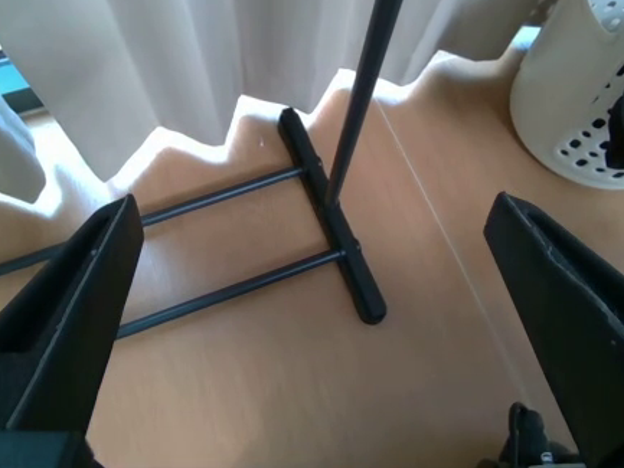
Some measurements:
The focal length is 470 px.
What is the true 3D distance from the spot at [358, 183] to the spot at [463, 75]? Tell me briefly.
33.2 cm
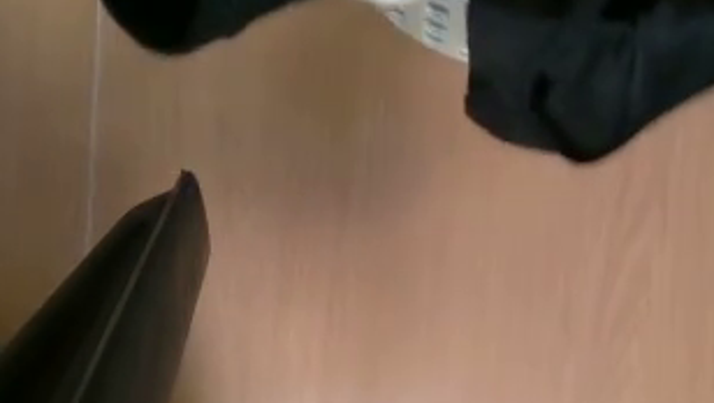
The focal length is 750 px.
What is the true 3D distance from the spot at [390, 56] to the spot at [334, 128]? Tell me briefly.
8.5 cm
